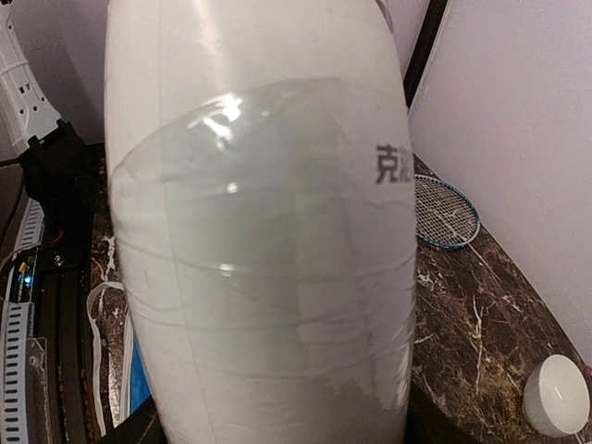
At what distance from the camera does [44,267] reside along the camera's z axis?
331mm

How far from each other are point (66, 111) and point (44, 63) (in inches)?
4.24

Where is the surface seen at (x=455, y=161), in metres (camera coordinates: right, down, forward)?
(0.392, -0.143, 0.660)

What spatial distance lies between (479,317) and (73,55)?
2.625 feet

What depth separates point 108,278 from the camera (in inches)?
13.95

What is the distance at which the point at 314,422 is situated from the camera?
0.051 m

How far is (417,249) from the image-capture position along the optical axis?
497 mm

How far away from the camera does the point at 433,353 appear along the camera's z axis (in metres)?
0.359

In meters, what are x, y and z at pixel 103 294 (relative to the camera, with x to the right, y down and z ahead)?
(-0.226, 0.088, 0.337)

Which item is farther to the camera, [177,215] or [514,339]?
[514,339]

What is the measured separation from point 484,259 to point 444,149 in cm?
30.2

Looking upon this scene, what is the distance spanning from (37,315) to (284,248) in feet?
1.314

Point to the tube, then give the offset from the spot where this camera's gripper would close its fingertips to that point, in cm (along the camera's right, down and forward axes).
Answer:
(260, 240), offset (-0.4, -4.9, -4.6)

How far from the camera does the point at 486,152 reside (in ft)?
1.895

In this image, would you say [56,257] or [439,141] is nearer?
[56,257]

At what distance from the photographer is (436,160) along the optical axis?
28.16 inches

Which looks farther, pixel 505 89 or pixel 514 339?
pixel 505 89

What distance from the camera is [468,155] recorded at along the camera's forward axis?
62.3cm
